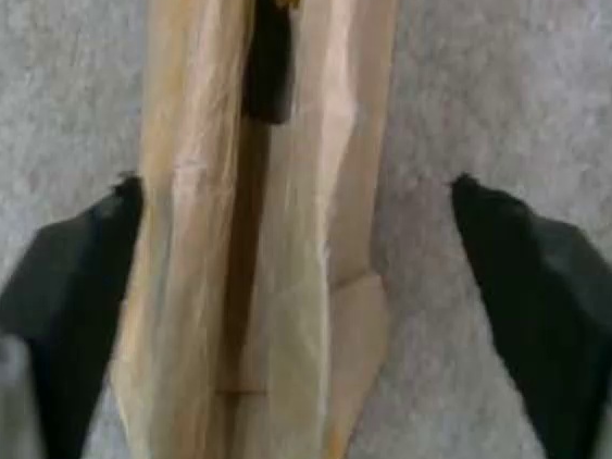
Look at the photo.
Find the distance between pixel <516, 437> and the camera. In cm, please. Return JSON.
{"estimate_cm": 15.8}

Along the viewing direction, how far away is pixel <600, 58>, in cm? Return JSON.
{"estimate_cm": 15.1}

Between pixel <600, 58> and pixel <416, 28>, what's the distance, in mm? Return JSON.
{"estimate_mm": 49}

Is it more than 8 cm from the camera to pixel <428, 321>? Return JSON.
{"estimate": true}

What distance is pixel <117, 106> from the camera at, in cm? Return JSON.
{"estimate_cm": 15.7}

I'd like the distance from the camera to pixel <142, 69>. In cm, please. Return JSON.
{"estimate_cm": 15.6}

